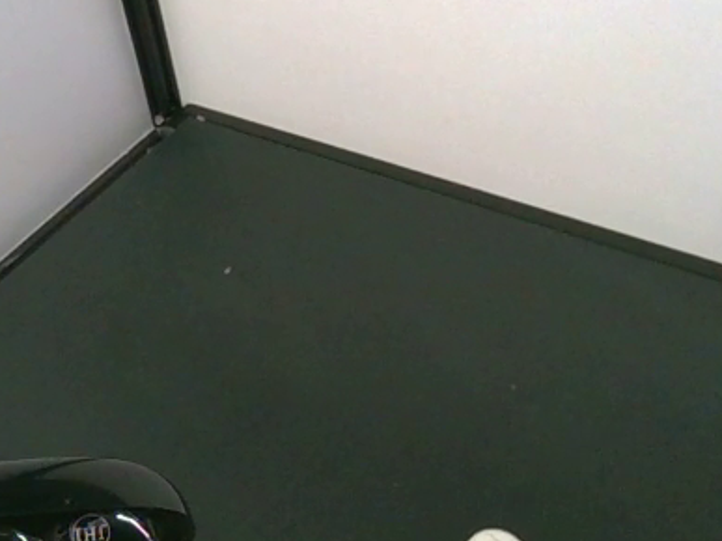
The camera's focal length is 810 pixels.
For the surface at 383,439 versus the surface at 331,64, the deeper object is the surface at 331,64.
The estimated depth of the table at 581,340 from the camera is 655 mm.
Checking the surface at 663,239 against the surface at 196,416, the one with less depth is the surface at 196,416.
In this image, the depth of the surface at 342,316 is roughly 680 mm.
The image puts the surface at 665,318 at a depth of 667 mm.
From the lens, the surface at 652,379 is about 627 mm away.
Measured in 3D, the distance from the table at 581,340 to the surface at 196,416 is 304 mm.
